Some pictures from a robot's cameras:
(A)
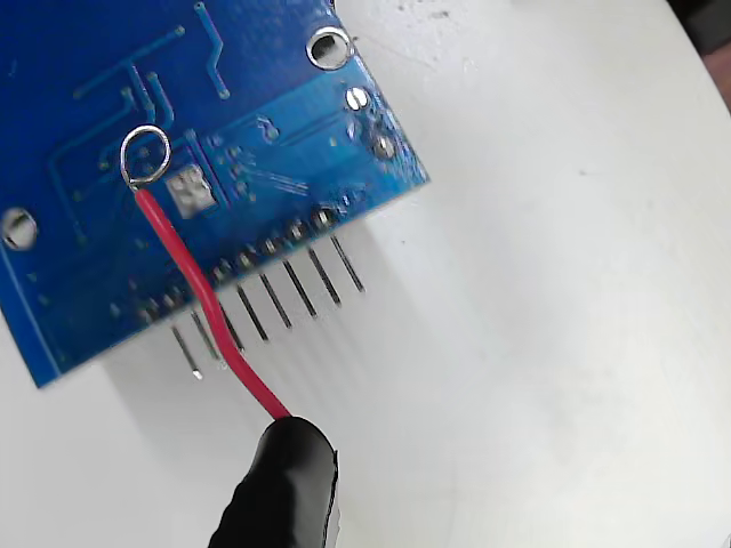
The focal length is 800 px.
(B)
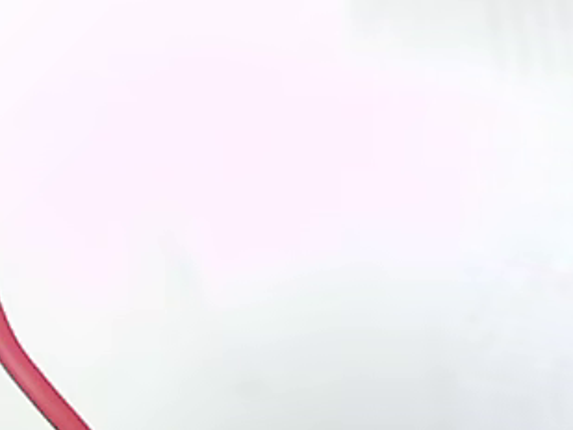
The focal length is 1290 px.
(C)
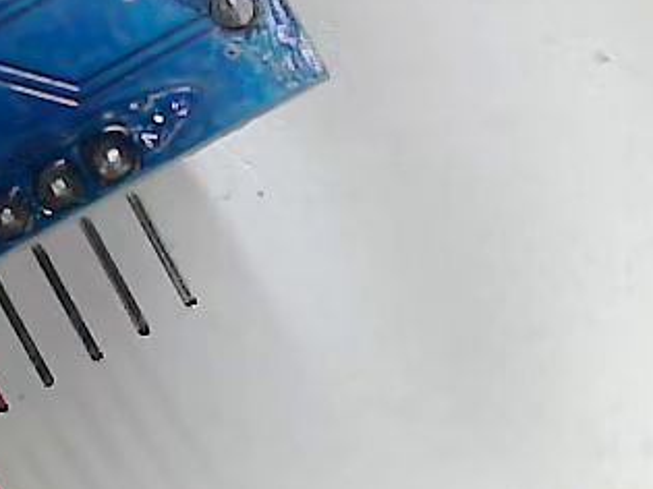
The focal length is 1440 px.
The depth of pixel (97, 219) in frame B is 27.6 cm.
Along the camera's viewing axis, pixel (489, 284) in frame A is 22.9 cm out.
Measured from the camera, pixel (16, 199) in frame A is 13.4 cm away.
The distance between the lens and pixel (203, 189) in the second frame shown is 27.7 cm.
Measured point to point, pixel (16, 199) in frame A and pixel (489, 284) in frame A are 13.9 cm apart.
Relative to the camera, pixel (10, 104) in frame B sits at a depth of 28.7 cm.
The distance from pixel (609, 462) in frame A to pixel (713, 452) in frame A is 3.8 cm.
